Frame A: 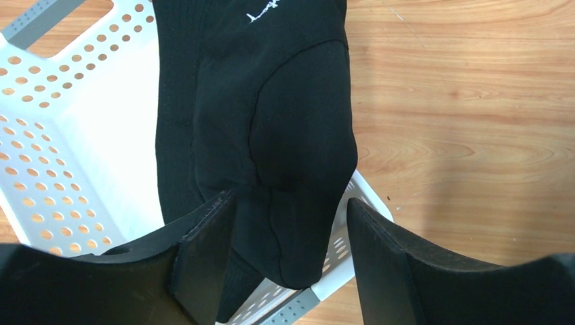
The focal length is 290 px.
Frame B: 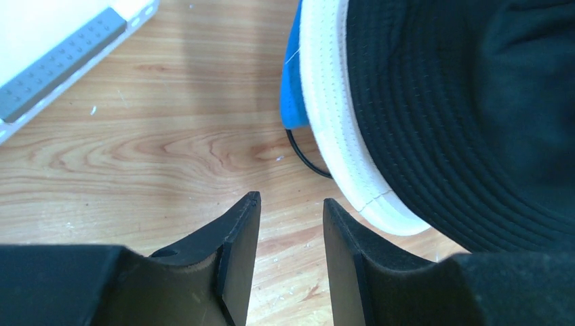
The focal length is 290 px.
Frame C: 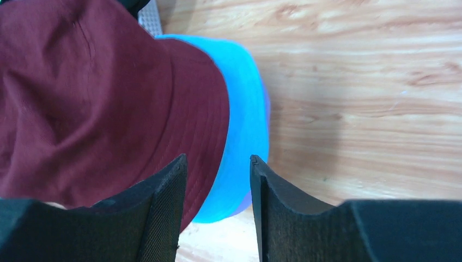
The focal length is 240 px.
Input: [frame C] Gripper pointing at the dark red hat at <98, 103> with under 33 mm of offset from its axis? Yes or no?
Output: No.
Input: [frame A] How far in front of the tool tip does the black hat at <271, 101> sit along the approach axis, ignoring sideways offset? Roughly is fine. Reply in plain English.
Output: 23 mm from the fingertips.
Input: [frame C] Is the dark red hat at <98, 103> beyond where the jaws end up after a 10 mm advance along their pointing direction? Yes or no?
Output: Yes.
